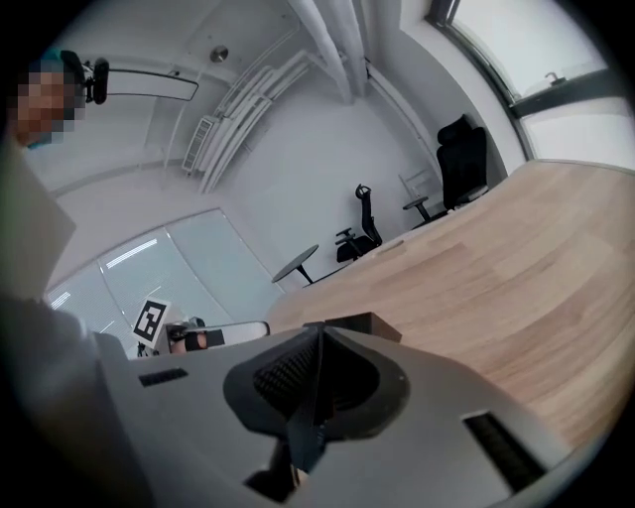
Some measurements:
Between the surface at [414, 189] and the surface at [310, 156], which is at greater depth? the surface at [310, 156]
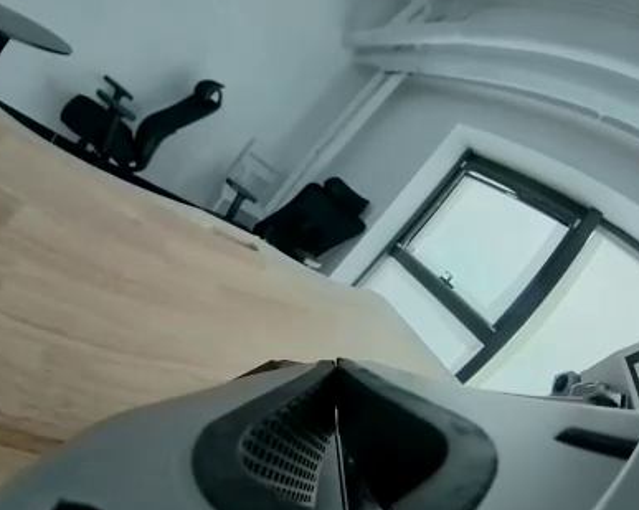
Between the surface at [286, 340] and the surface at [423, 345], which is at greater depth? the surface at [423, 345]
